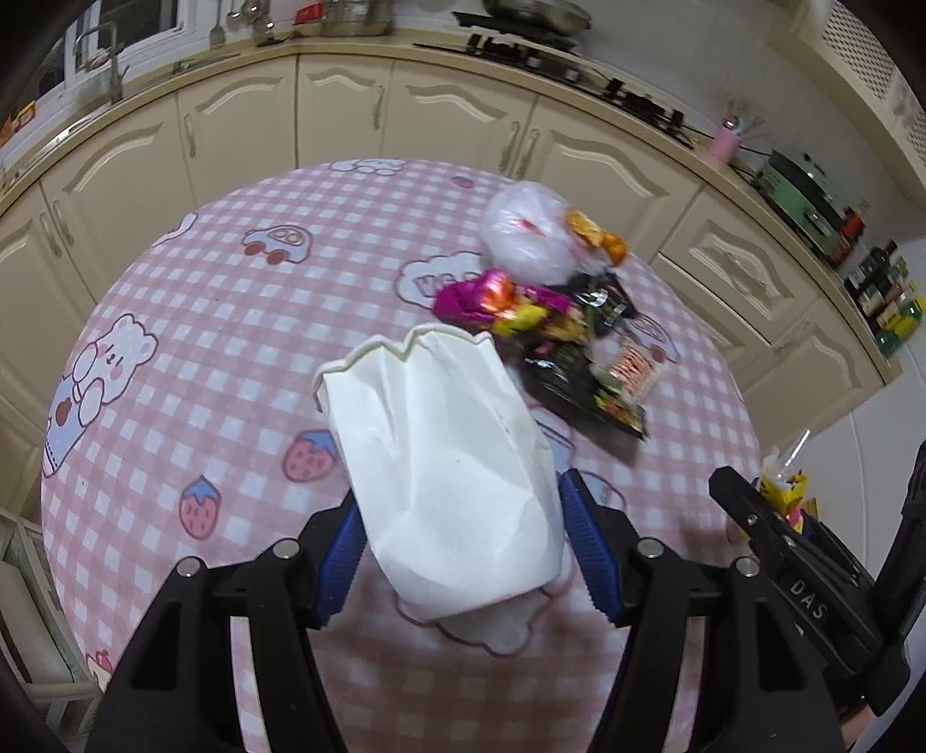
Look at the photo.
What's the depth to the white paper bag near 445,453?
About 10.2 cm
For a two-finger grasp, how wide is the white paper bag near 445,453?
About 6.0 cm
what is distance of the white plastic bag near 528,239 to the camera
About 21.8 cm
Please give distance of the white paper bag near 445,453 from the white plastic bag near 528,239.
About 17.1 cm
